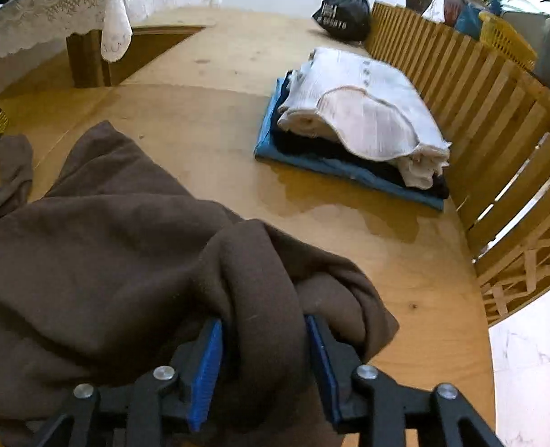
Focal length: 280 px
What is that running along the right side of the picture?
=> A slatted wooden railing
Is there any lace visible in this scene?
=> Yes, some white lacy fabric hangs down in the upper left.
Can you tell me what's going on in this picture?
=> A gripper with black and blue fingers is at a dark brown piece of cloth spread on a wooden surface, with a stack of folded fabric farther back.
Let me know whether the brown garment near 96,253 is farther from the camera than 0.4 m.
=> No
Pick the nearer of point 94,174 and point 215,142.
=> Weighing point 94,174 against point 215,142 for camera distance, the nearer is point 94,174.
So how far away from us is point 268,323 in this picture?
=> In camera coordinates, point 268,323 has a depth of 0.104 m.
